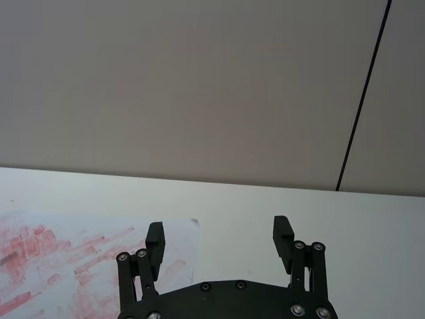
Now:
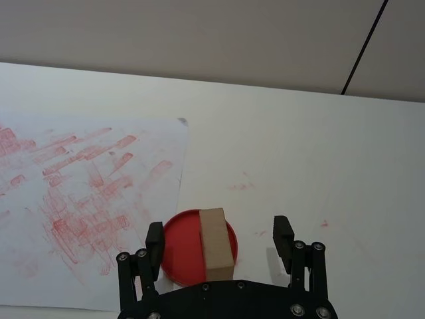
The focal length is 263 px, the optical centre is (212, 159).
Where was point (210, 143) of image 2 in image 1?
[218, 242]
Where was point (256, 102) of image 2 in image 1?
[259, 200]
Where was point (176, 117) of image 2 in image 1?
[189, 218]
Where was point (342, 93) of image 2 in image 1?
[337, 189]
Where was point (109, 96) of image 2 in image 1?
[133, 198]
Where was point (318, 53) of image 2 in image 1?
[309, 158]
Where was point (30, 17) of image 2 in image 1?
[78, 138]
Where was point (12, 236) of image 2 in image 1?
out of view
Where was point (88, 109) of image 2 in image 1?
[116, 212]
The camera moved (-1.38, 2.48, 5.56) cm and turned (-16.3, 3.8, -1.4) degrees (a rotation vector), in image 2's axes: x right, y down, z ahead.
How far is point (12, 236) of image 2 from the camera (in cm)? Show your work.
In image 1: out of view, so can't triangulate
Depth ≈ 22.4 cm
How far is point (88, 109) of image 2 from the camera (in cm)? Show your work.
In image 1: (116, 212)
Lens distortion: small
Corrected for the turn = (116, 212) rotated by (16.3, -3.8, 1.4) degrees = (97, 134)
Disparity in y = 134 - 109 = 25 px
Pixels from centre = 134 - 159 = -25 px
Depth = (focal length × move down - pixels from centre × move ahead) / disparity = (263 × 2.48 - (-25) × 5.56) / 25 = (652.24 - (-139)) / 25 = 791.24 / 25 = 31.6 cm
